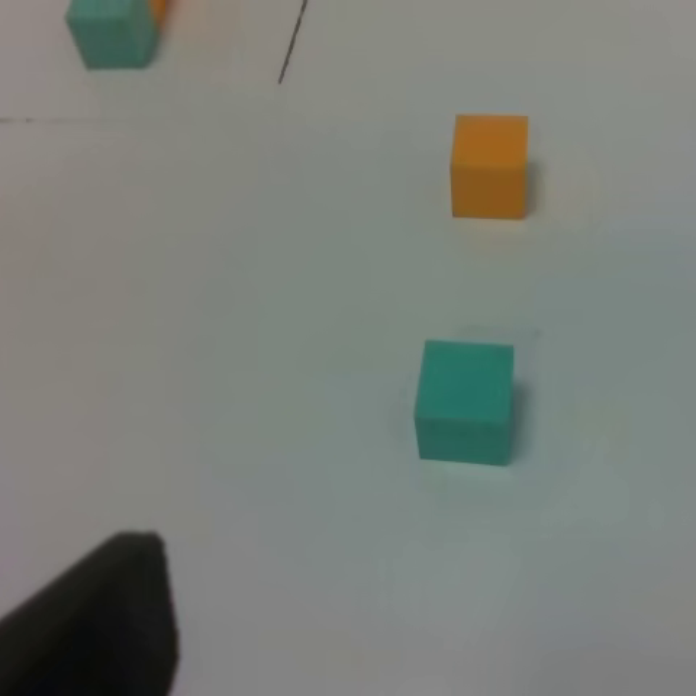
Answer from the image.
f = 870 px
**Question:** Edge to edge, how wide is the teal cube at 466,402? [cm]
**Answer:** 4.1cm

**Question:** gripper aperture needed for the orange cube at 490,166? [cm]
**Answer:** 3.9cm

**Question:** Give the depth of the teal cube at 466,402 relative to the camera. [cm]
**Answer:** 36.9cm

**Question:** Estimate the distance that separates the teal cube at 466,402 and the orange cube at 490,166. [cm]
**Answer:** 14.7cm

